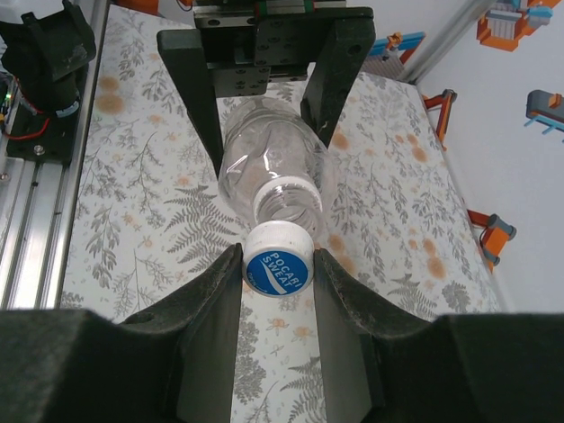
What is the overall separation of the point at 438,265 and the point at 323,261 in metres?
0.58

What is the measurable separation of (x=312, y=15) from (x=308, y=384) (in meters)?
0.42

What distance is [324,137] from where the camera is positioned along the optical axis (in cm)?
23.3

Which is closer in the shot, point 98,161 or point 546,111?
point 98,161

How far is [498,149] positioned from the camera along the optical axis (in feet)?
2.37

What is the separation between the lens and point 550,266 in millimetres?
618

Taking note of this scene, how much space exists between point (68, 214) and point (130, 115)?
7.23 inches

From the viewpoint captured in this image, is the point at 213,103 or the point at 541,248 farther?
the point at 541,248

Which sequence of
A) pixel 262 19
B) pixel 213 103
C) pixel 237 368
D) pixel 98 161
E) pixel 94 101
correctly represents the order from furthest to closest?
pixel 94 101 > pixel 98 161 > pixel 237 368 > pixel 213 103 > pixel 262 19

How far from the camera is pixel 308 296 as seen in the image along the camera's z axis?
0.51 meters

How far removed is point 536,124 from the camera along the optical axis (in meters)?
0.66

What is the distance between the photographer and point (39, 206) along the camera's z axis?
0.43 m

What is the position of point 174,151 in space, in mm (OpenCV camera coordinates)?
(-163, -91, 537)

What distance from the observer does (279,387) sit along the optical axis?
0.44 metres

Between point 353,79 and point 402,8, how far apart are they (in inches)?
28.27

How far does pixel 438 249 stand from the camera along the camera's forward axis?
2.150ft

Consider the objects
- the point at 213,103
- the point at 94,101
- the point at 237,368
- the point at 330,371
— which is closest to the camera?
the point at 330,371

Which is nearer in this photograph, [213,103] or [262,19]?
[262,19]

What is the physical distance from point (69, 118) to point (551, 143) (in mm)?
795

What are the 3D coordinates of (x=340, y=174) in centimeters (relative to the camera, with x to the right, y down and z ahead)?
(10.7, -6.8, 64.9)

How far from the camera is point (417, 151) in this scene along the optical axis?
773mm

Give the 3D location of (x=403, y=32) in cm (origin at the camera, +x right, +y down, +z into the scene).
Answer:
(28.8, -42.4, 83.1)

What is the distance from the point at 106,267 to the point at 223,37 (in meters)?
0.33
